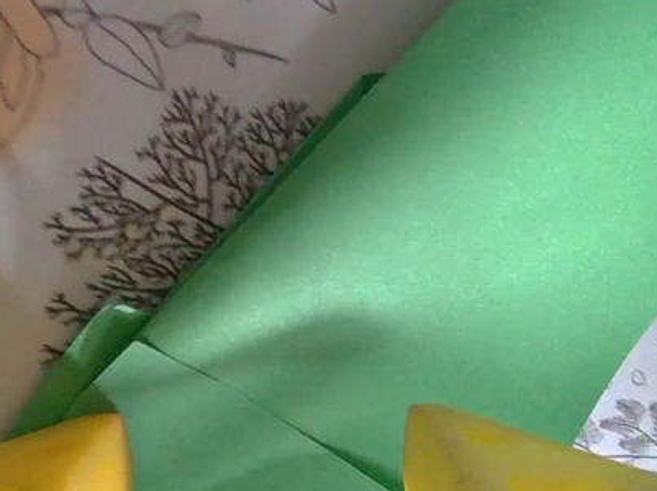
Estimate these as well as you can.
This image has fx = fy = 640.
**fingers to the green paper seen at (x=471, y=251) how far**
About 4.7 centimetres.

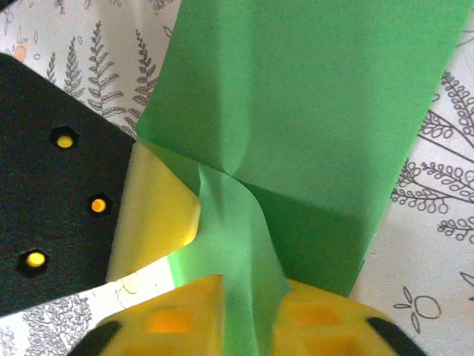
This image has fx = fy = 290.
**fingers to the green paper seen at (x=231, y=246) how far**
About 1.4 centimetres.

